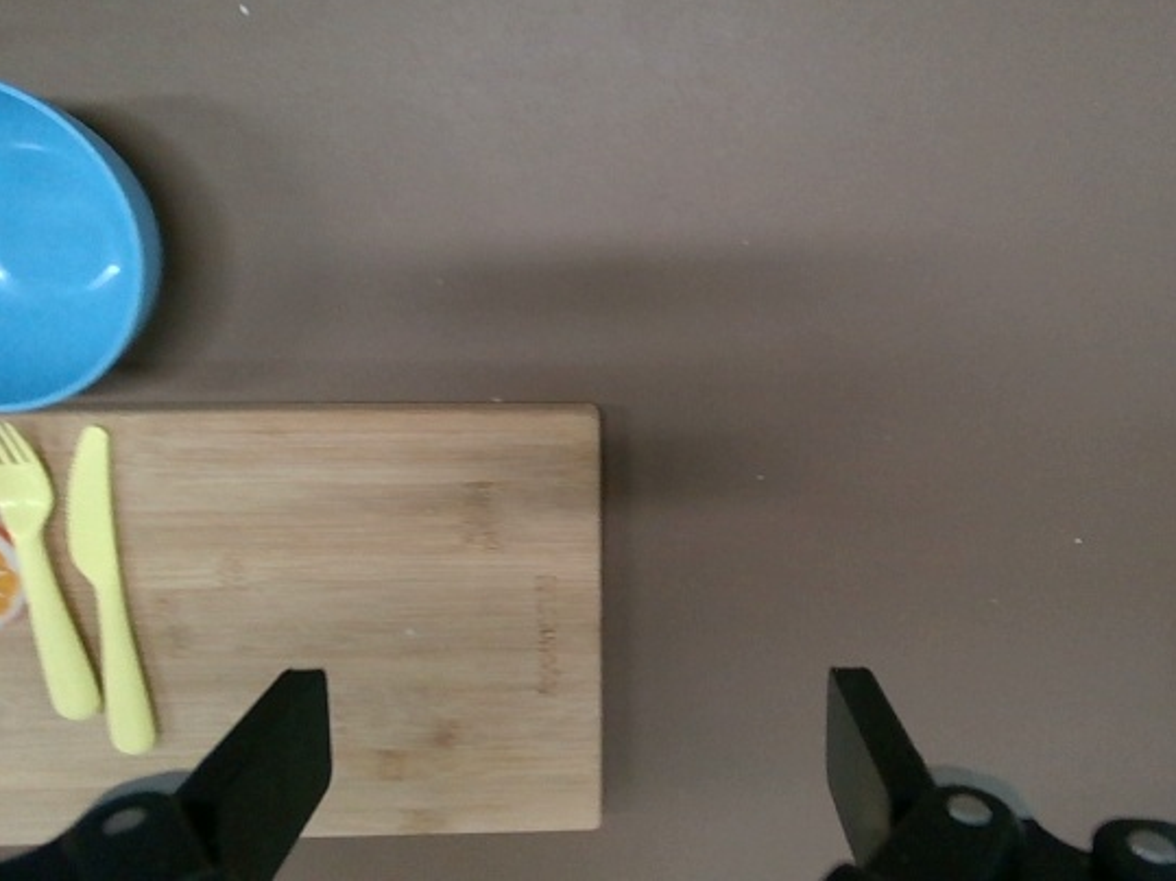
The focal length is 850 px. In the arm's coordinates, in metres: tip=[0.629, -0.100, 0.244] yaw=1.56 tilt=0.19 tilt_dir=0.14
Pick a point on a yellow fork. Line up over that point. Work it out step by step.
Yellow fork: pixel (27, 565)
Spot straight below the gripper: (596, 354)
Offset right in the image ~ -0.270 m
Offset up in the image ~ -0.089 m
Image right, in the arm's axes = (cos(yaw), sin(yaw)) = (cos(1.56), sin(1.56)) = (0.011, 1.000)
Image up, in the arm's axes = (-sin(yaw), cos(yaw)) = (-1.000, 0.011)
Move = offset right * image right + offset up * image up = -0.270 * (0.011, 1.000) + (-0.089) * (-1.000, 0.011) = (0.086, -0.271) m
New position = tip + move = (0.629, -0.100) + (0.086, -0.271) = (0.715, -0.371) m
Length of the move = sqrt(0.086**2 + (-0.271)**2) = 0.284 m
Already lined up (within 0.02 m)? 0.284 >= 0.02, so no
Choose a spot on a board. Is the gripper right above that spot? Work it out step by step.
Board: pixel (409, 596)
Spot straight below the gripper: (596, 354)
Offset right in the image ~ -0.096 m
Offset up in the image ~ -0.117 m
Image right, in the arm's axes = (cos(yaw), sin(yaw)) = (cos(1.56), sin(1.56)) = (0.011, 1.000)
Image up, in the arm's axes = (-sin(yaw), cos(yaw)) = (-1.000, 0.011)
Move = offset right * image right + offset up * image up = -0.096 * (0.011, 1.000) + (-0.117) * (-1.000, 0.011) = (0.116, -0.097) m
New position = tip + move = (0.629, -0.100) + (0.116, -0.097) = (0.745, -0.197) m
Length of the move = sqrt(0.116**2 + (-0.097)**2) = 0.151 m
Lined up (within 0.02 m)? 0.151 >= 0.02, so no
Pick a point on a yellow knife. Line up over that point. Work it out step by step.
Yellow knife: pixel (108, 587)
Spot straight below the gripper: (596, 354)
Offset right in the image ~ -0.239 m
Offset up in the image ~ -0.105 m
Image right, in the arm's axes = (cos(yaw), sin(yaw)) = (cos(1.56), sin(1.56)) = (0.011, 1.000)
Image up, in the arm's axes = (-sin(yaw), cos(yaw)) = (-1.000, 0.011)
Move = offset right * image right + offset up * image up = -0.239 * (0.011, 1.000) + (-0.105) * (-1.000, 0.011) = (0.102, -0.240) m
New position = tip + move = (0.629, -0.100) + (0.102, -0.240) = (0.731, -0.340) m
Length of the move = sqrt(0.102**2 + (-0.240)**2) = 0.261 m
Already lined up (within 0.02 m)? 0.261 >= 0.02, so no
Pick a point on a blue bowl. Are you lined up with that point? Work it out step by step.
Blue bowl: pixel (16, 238)
Spot straight below the gripper: (596, 354)
Offset right in the image ~ -0.251 m
Offset up in the image ~ 0.063 m
Image right, in the arm's axes = (cos(yaw), sin(yaw)) = (cos(1.56), sin(1.56)) = (0.011, 1.000)
Image up, in the arm's axes = (-sin(yaw), cos(yaw)) = (-1.000, 0.011)
Move = offset right * image right + offset up * image up = -0.251 * (0.011, 1.000) + 0.063 * (-1.000, 0.011) = (-0.066, -0.250) m
New position = tip + move = (0.629, -0.100) + (-0.066, -0.250) = (0.563, -0.350) m
Length of the move = sqrt((-0.066)**2 + (-0.250)**2) = 0.259 m
Lined up (within 0.02 m)? 0.259 >= 0.02, so no
